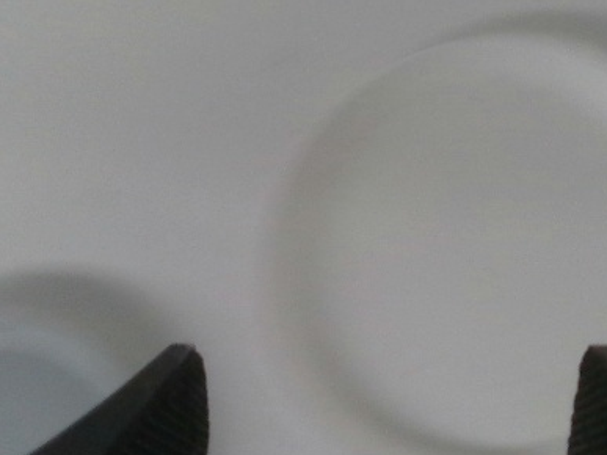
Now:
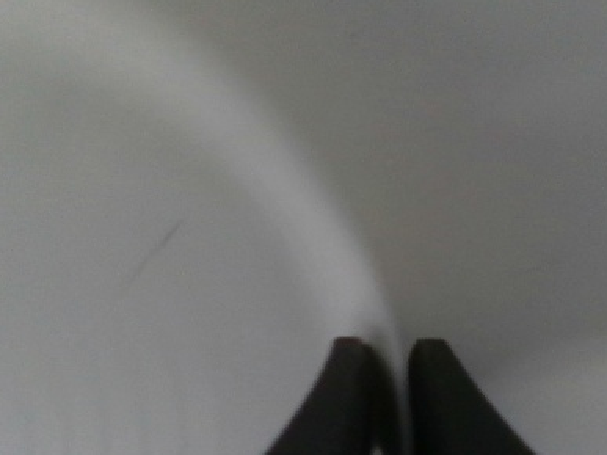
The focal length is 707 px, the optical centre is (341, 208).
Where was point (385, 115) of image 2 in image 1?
out of view
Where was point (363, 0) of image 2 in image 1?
out of view
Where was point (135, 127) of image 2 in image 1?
[603, 118]
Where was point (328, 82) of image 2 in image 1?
out of view
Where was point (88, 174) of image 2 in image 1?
[577, 134]
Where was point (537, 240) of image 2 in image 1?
out of view
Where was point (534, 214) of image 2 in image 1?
out of view
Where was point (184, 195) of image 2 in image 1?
out of view
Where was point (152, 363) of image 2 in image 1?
[592, 220]
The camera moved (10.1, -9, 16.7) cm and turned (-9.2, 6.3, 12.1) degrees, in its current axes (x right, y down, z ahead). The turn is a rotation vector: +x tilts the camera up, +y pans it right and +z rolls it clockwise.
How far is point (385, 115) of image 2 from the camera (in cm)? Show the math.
In image 1: out of view, so can't triangulate
Depth ≈ 12.7 cm
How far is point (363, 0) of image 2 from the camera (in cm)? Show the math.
In image 1: out of view, so can't triangulate
Depth ≈ 12.7 cm
